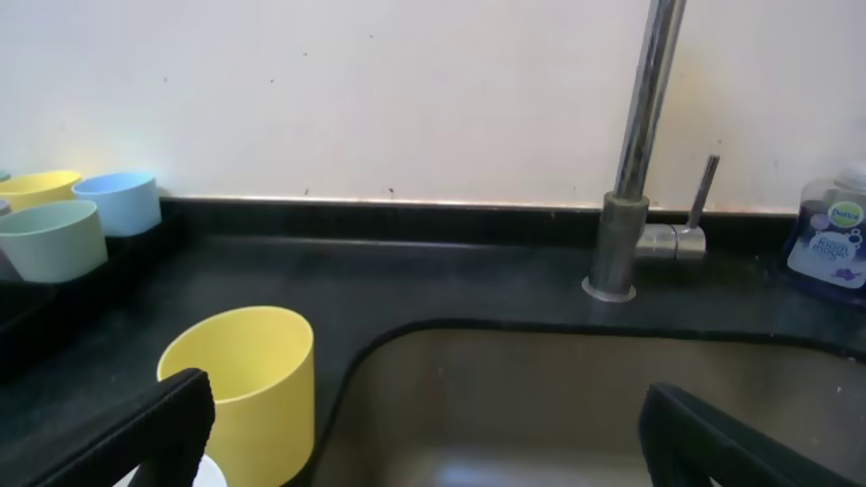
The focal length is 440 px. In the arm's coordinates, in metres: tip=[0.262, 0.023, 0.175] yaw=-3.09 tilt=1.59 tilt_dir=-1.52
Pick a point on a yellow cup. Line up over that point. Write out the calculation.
Yellow cup: pixel (248, 345)
Spot straight below the gripper: below the image
Gap right in the image ~ -0.114 m
Gap up in the image ~ 0.130 m
Image right, in the arm's axes = (cos(yaw), sin(yaw)) = (cos(-3.09), sin(-3.09)) = (-0.999, -0.052)
Image up, in the arm's axes = (-sin(yaw), cos(yaw)) = (0.052, -0.999)
Move = gap right * image right + gap up * image up = -0.114 * (-0.999, -0.052) + 0.130 * (0.052, -0.999) = (0.121, -0.124) m
Target = tip + move = (0.262, 0.023) + (0.121, -0.124) = (0.383, -0.101) m
Distance to move = sqrt(0.121**2 + (-0.124)**2) = 0.173 m
Lined up before moving (within 0.02 m)? 0.173 >= 0.02, so no
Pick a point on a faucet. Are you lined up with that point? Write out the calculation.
Faucet: pixel (632, 238)
Spot straight below the gripper: below the image
Gap right in the image ~ 0.164 m
Gap up in the image ~ 0.269 m
Image right, in the arm's axes = (cos(yaw), sin(yaw)) = (cos(-3.09), sin(-3.09)) = (-0.999, -0.052)
Image up, in the arm's axes = (-sin(yaw), cos(yaw)) = (0.052, -0.999)
Move = gap right * image right + gap up * image up = 0.164 * (-0.999, -0.052) + 0.269 * (0.052, -0.999) = (-0.150, -0.277) m
Target = tip + move = (0.262, 0.023) + (-0.150, -0.277) = (0.112, -0.254) m
Distance to move = sqrt((-0.150)**2 + (-0.277)**2) = 0.315 m
Lined up (within 0.02 m)? 0.315 >= 0.02, so no
